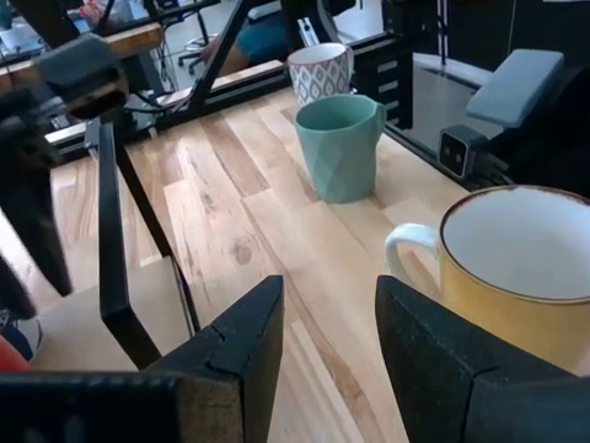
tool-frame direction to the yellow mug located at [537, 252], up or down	down
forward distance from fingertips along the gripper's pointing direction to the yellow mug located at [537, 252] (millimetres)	122
